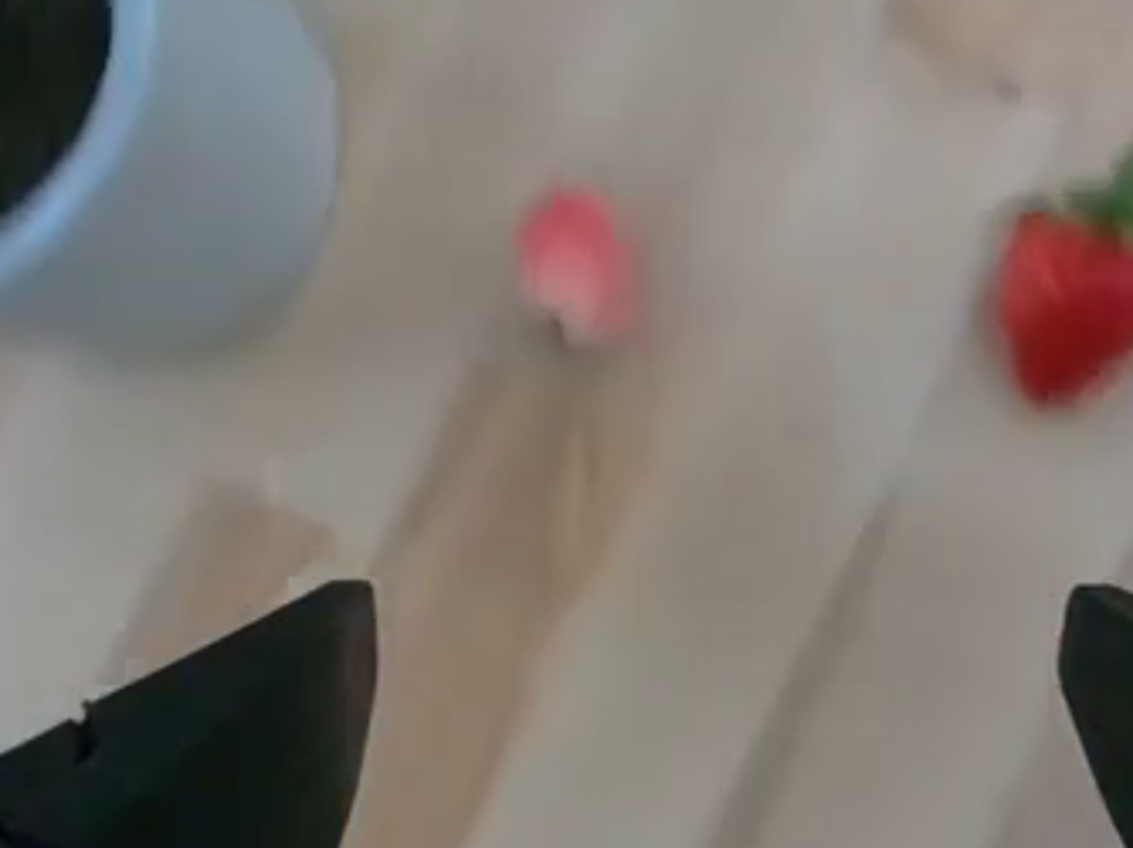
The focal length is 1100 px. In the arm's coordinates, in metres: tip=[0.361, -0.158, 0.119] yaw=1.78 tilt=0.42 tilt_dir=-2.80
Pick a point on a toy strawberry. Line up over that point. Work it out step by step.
Toy strawberry: at (1087, 293)
Where the gripper would land: (710, 570)
Gap right in the image ~ 0.067 m
Gap up in the image ~ 0.050 m
Image right, in the arm's axes = (cos(yaw), sin(yaw)) = (cos(1.78), sin(1.78)) = (-0.208, 0.978)
Image up, in the arm's axes = (-sin(yaw), cos(yaw)) = (-0.978, -0.208)
Move = gap right * image right + gap up * image up = 0.067 * (-0.208, 0.978) + 0.050 * (-0.978, -0.208) = (-0.063, 0.055) m
Target = tip + move = (0.361, -0.158) + (-0.063, 0.055) = (0.298, -0.103) m
Distance to move = sqrt((-0.063)**2 + 0.055**2) = 0.084 m
Lined up to begin with (within 0.02 m)? 0.084 >= 0.02, so no
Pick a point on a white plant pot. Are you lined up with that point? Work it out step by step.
White plant pot: at (174, 157)
Where the gripper would land: (710, 570)
Gap right in the image ~ -0.088 m
Gap up in the image ~ 0.070 m
Image right, in the arm's axes = (cos(yaw), sin(yaw)) = (cos(1.78), sin(1.78)) = (-0.208, 0.978)
Image up, in the arm's axes = (-sin(yaw), cos(yaw)) = (-0.978, -0.208)
Move = gap right * image right + gap up * image up = -0.088 * (-0.208, 0.978) + 0.070 * (-0.978, -0.208) = (-0.050, -0.101) m
Target = tip + move = (0.361, -0.158) + (-0.050, -0.101) = (0.311, -0.259) m
Distance to move = sqrt((-0.050)**2 + (-0.101)**2) = 0.113 m
Lined up (within 0.02 m)? 0.113 >= 0.02, so no
